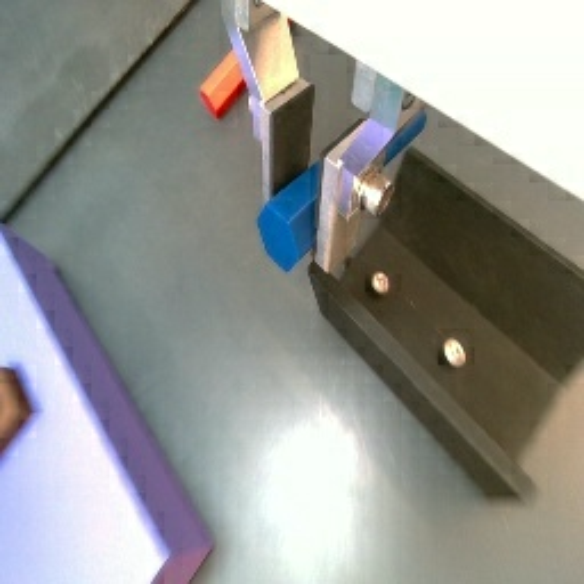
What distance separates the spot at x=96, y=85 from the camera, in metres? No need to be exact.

about 0.34 m

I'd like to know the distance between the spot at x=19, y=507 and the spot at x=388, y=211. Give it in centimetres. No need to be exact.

about 24 cm

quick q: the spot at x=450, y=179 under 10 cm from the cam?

no

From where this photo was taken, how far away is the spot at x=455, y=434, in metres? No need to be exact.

about 0.16 m

